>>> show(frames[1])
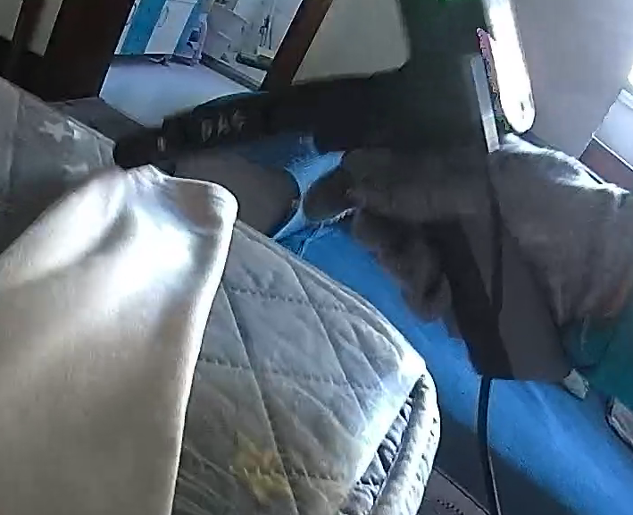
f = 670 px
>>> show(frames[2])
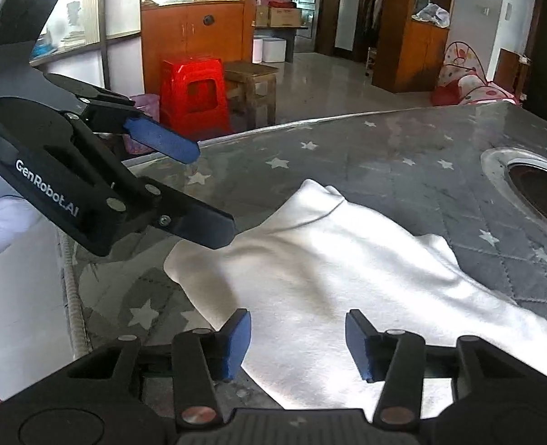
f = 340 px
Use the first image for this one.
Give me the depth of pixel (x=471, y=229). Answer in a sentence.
Seen from the camera, pixel (x=471, y=229) lies at a depth of 26.1 cm.
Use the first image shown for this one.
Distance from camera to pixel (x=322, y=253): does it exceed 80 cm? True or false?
true
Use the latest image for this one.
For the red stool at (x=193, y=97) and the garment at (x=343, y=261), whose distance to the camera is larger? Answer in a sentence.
Out of the red stool at (x=193, y=97) and the garment at (x=343, y=261), the one further from the camera is the red stool.
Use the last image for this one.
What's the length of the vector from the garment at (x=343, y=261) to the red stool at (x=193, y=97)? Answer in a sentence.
The actual distance between the garment at (x=343, y=261) and the red stool at (x=193, y=97) is close to 170.3 cm.
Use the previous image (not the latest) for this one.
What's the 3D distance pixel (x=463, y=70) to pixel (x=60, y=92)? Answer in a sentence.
From pixel (x=463, y=70) to pixel (x=60, y=92) it is 228.7 cm.
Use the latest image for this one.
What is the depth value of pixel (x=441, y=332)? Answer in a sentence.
Along the camera's viewing axis, pixel (x=441, y=332) is 17.1 cm out.
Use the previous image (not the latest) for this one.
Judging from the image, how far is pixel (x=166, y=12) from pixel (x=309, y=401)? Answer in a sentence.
The vector from pixel (x=166, y=12) to pixel (x=309, y=401) has a length of 296.2 cm.
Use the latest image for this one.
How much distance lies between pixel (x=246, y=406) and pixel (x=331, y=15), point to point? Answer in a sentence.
The vector from pixel (x=246, y=406) to pixel (x=331, y=15) has a length of 508.2 cm.
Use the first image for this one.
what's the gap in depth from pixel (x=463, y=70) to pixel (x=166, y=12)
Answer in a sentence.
Relative to pixel (x=463, y=70), pixel (x=166, y=12) is further back by 266.1 cm.
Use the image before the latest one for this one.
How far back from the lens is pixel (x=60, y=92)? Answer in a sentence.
In camera coordinates, pixel (x=60, y=92) has a depth of 223.9 cm.
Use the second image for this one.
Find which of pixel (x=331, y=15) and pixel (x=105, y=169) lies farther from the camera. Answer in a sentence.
Of the pair pixel (x=331, y=15) and pixel (x=105, y=169), the one farther out is pixel (x=331, y=15).
